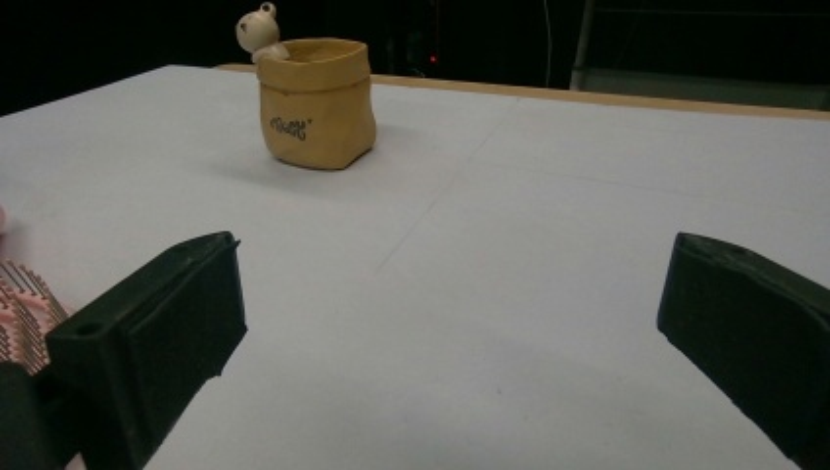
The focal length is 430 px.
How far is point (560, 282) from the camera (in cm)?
19.9
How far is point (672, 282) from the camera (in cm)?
8.3
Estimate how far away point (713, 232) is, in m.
0.22
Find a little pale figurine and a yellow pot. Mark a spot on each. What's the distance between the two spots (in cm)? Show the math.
Little pale figurine: at (257, 30), depth ≈ 27.0 cm
Yellow pot: at (316, 85), depth ≈ 27.1 cm
Difference in the image plane ≈ 5.2 cm
Depth difference = 27.1 - 27.0 = 0.1 cm
Straight-line distance = √(difference in the image plane² + depth difference²) = √(5.2² + 0.1²) = 5.2 cm
